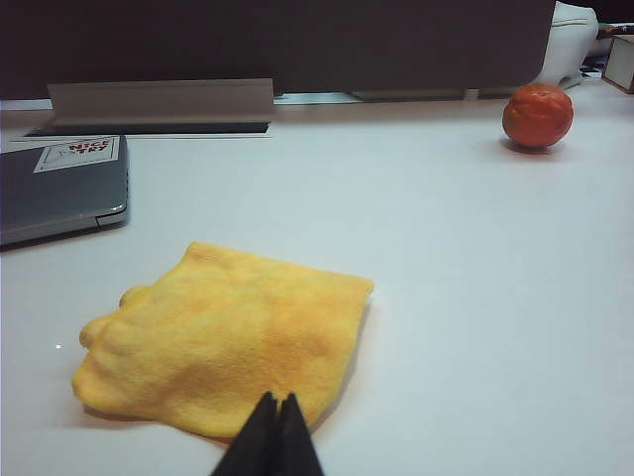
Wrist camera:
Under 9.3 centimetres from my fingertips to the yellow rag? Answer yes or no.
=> no
